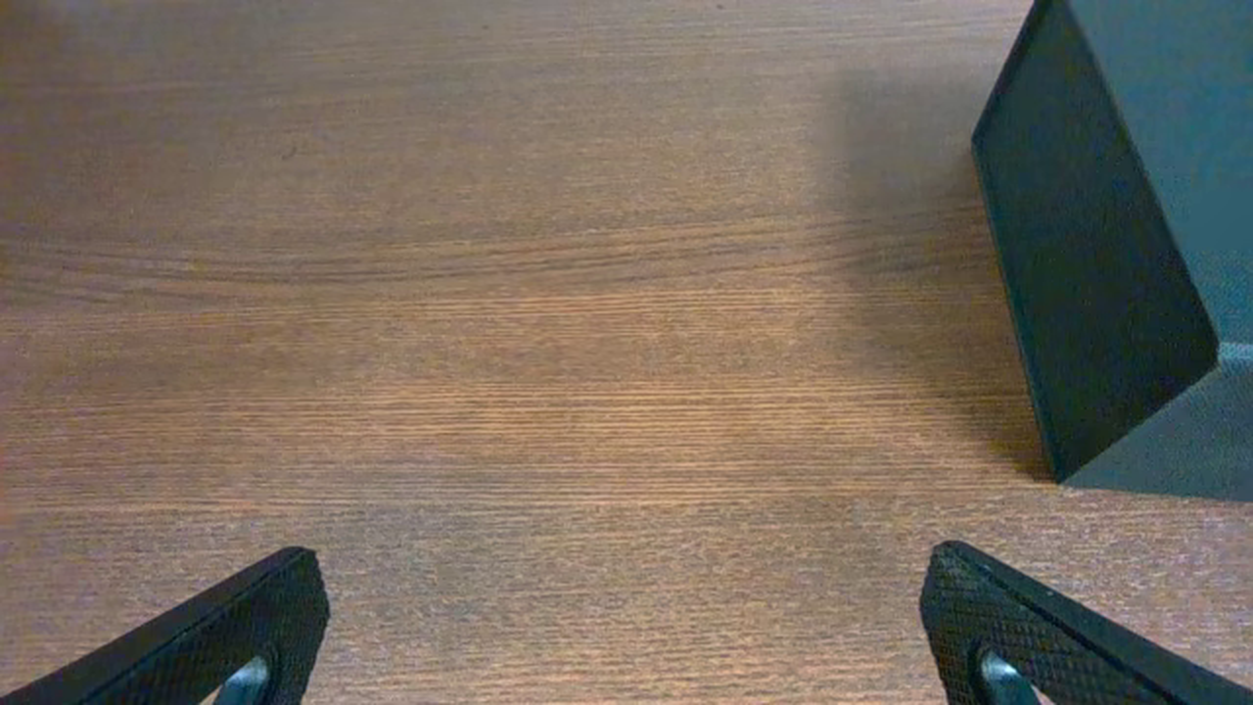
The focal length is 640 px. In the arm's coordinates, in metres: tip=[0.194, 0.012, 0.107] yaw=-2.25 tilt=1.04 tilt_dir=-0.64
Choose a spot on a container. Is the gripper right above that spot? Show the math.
Container: pixel (1116, 255)
Going straight down, the gripper lands at: (649, 678)
Gap right in the image ≈ 0.147 m
Gap up in the image ≈ 0.108 m
Image right, in the arm's axes = (cos(yaw), sin(yaw)) = (cos(-2.25), sin(-2.25)) = (-0.628, -0.778)
Image up, in the arm's axes = (-sin(yaw), cos(yaw)) = (0.778, -0.628)
Move = gap right × image right + gap up × image up = 0.147 × (-0.628, -0.778) + 0.108 × (0.778, -0.628) = (-0.008, -0.182) m
Target = tip + move = (0.194, 0.012) + (-0.008, -0.182) = (0.186, -0.170) m
Distance to move = √((-0.008)² + (-0.182)²) = 0.182 m
Lined up (within 0.02 m)? 0.182 ≥ 0.02, so no
